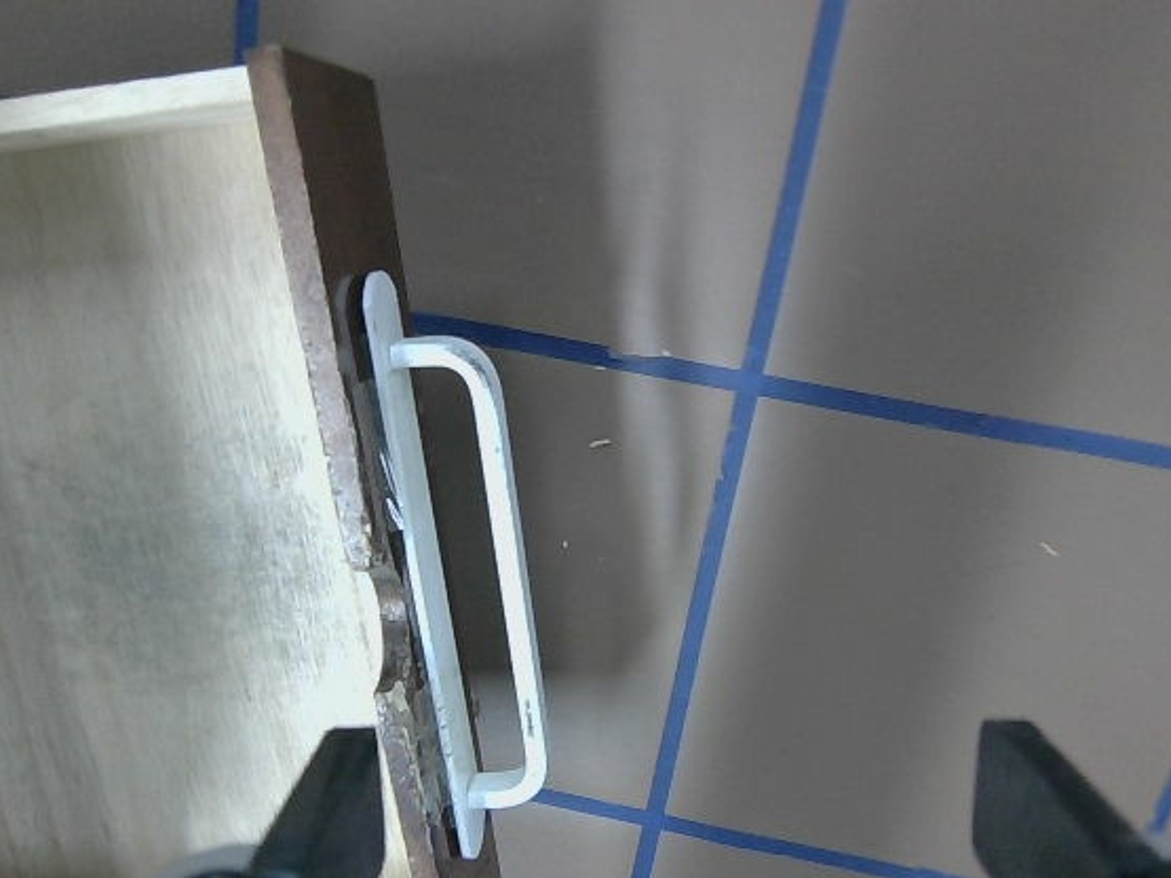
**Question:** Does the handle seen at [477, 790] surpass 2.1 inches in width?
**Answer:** no

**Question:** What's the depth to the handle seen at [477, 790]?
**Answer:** The handle seen at [477, 790] sits about 13.6 inches away.

